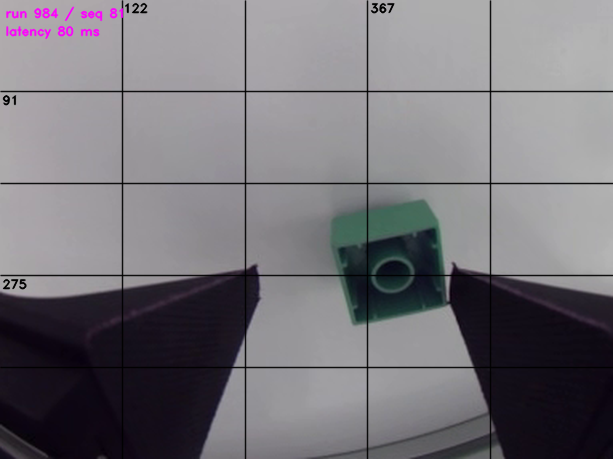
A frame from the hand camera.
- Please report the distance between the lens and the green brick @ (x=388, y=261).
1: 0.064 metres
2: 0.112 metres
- 2
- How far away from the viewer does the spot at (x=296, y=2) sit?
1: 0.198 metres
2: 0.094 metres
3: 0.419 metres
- 2
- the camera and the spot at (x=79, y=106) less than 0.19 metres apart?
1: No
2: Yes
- 2
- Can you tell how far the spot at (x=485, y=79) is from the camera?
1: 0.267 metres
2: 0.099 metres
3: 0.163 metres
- 2
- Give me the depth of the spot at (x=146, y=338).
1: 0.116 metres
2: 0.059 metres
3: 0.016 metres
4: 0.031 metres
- 2
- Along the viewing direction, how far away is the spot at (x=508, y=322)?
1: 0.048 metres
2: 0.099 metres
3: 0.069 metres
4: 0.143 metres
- 3
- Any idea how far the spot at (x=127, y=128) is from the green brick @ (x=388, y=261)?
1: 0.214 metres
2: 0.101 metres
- 2
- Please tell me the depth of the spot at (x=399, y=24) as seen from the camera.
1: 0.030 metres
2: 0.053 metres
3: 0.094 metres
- 3
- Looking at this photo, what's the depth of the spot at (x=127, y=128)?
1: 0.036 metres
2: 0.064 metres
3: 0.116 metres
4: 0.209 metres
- 3
